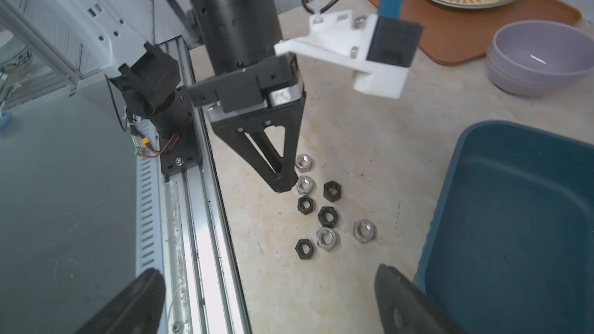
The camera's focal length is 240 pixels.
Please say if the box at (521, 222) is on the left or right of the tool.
right
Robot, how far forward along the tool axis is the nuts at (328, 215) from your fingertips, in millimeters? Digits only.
177
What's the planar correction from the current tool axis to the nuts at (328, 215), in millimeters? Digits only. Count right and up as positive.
74, -140
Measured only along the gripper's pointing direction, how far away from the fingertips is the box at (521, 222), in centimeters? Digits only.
13.9
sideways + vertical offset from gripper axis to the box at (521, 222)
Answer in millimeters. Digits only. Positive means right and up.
282, -111
